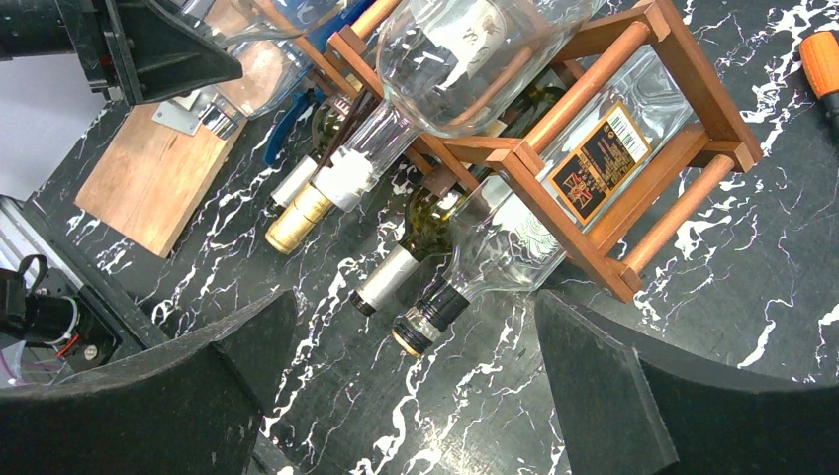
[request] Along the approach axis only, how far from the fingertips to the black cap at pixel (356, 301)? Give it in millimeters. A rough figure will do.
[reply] Approximately 127 mm.
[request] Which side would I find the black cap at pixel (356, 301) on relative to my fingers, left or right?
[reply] Left.
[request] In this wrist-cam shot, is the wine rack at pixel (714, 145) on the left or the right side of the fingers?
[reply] Right.
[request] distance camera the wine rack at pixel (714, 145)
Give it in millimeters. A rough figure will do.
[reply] Approximately 273 mm.
